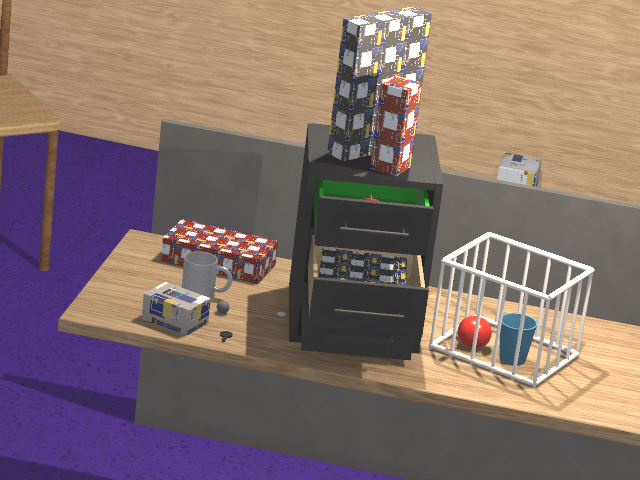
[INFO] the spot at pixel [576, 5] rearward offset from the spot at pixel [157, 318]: 210 cm.
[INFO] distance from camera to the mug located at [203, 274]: 490 cm.
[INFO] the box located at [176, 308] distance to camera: 476 cm.
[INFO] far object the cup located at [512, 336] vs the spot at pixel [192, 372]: The spot at pixel [192, 372].
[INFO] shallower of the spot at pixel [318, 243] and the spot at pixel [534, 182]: The spot at pixel [318, 243].
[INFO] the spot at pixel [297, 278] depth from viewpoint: 474 cm.
